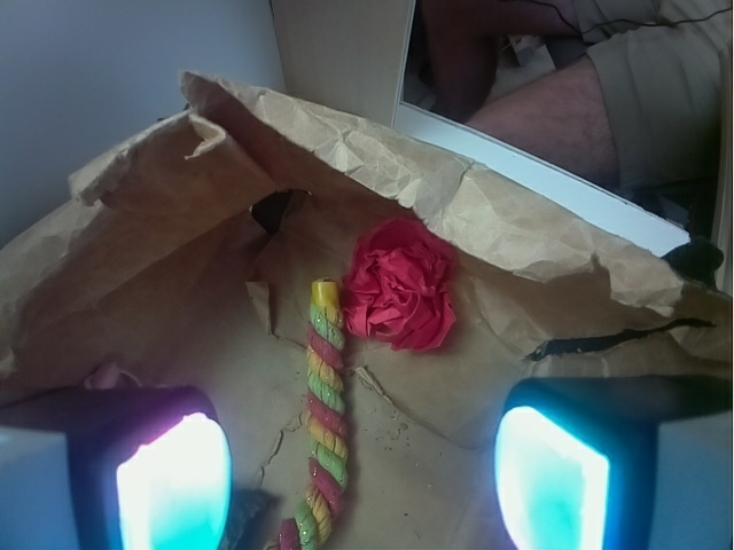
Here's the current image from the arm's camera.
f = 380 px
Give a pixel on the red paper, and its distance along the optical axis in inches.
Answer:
(400,288), 6.8 in
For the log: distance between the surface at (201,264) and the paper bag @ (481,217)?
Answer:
6.0 in
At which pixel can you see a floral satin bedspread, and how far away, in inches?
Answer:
Floral satin bedspread not visible
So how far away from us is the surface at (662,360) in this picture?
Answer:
4.3 in
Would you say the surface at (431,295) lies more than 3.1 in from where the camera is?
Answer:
Yes
